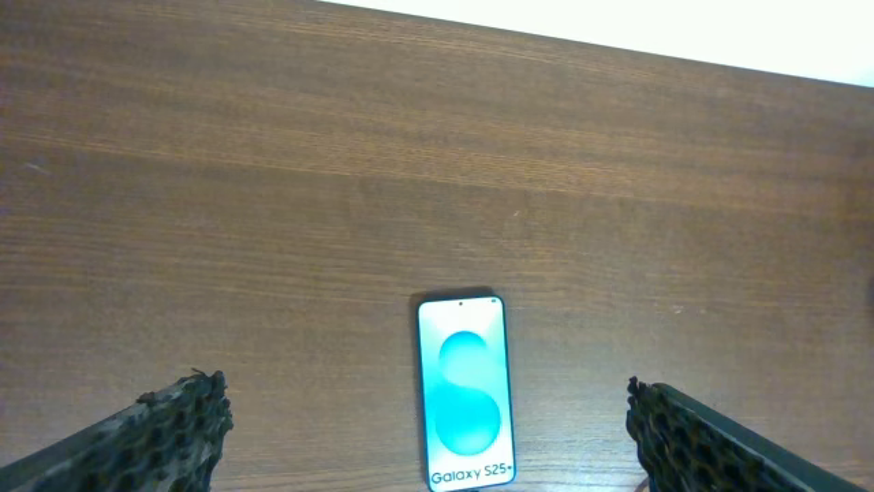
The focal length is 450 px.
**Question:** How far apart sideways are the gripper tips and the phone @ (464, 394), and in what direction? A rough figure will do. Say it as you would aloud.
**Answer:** Two centimetres to the right.

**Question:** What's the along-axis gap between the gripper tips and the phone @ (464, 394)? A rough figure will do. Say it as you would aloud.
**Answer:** Twenty centimetres.

